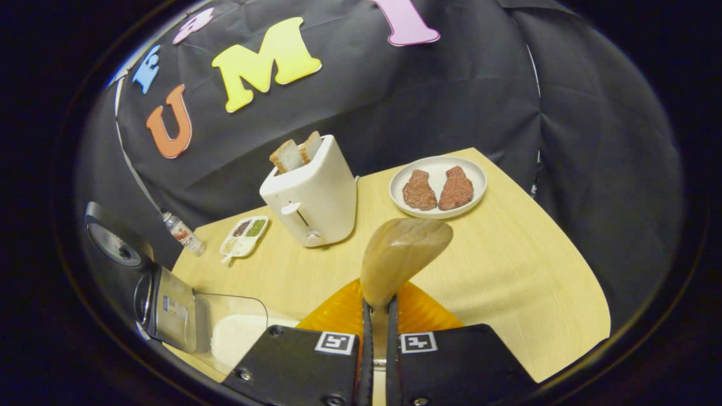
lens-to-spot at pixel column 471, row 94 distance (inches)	21.3
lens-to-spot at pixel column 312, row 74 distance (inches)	20.7
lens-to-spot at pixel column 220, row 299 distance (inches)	13.8
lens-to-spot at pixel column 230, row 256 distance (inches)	18.0
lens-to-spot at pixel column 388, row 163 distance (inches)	28.2
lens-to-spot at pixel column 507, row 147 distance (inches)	25.5
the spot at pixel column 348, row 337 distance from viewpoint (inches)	2.5
